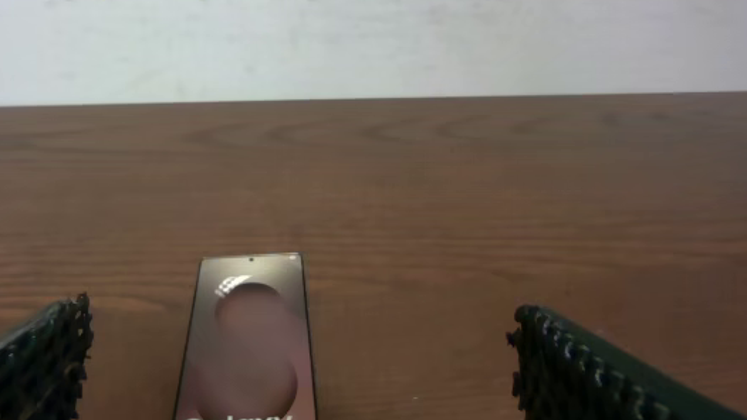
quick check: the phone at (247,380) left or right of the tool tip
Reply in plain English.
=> Measured against the claw, the phone at (247,380) lies left.
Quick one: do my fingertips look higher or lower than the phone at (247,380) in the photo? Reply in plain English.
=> The fingertips are higher in the photo.
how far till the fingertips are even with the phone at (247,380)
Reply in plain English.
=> The axial distance from the jaws to the phone at (247,380) is 11.6 centimetres.
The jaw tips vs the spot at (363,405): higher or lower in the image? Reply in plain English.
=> In the image, the jaw tips appear higher than the spot at (363,405).
